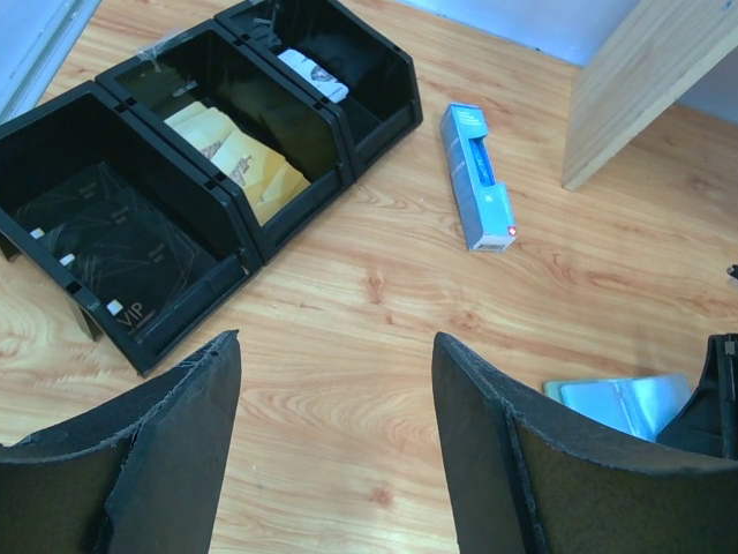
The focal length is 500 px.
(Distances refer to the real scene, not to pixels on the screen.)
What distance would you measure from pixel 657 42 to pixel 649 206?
188 mm

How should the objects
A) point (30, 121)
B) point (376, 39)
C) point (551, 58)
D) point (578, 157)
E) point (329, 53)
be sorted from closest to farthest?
1. point (30, 121)
2. point (376, 39)
3. point (329, 53)
4. point (578, 157)
5. point (551, 58)

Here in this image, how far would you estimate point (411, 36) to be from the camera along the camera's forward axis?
620mm

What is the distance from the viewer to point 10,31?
1.426 feet

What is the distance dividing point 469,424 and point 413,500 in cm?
29.2

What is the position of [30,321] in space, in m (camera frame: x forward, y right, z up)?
(0.336, -0.240, -0.031)

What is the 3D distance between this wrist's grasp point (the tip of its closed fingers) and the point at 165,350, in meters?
0.224

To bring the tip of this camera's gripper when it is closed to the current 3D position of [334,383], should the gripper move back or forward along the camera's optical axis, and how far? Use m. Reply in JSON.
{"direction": "forward", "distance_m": 0.239}

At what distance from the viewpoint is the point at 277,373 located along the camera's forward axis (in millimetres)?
377

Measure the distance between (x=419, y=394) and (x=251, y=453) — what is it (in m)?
0.140

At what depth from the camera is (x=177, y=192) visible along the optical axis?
1.187 feet

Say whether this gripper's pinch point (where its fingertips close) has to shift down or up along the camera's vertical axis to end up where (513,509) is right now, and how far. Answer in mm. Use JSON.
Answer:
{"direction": "down", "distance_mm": 19}

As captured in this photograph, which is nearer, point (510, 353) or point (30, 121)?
point (30, 121)

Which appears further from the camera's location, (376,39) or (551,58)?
(551,58)

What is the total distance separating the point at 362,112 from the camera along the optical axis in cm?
52.5

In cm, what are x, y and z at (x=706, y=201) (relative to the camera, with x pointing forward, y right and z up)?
(65.0, 42.4, 9.5)

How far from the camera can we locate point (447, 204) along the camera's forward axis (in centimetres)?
51.0

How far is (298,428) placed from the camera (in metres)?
0.363

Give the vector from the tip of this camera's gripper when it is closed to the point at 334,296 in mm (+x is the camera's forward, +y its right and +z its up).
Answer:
(274, -19, 3)

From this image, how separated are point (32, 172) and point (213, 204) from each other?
0.457 feet

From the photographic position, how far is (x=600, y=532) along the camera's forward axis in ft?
0.187

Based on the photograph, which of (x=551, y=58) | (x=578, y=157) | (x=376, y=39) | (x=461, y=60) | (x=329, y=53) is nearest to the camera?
(x=376, y=39)

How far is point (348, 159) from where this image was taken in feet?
1.418

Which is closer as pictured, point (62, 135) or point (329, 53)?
point (62, 135)

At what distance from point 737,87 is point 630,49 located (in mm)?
279

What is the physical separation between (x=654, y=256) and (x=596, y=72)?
0.762 feet

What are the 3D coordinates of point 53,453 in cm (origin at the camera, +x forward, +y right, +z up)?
(5.8, -3.8, -2.1)
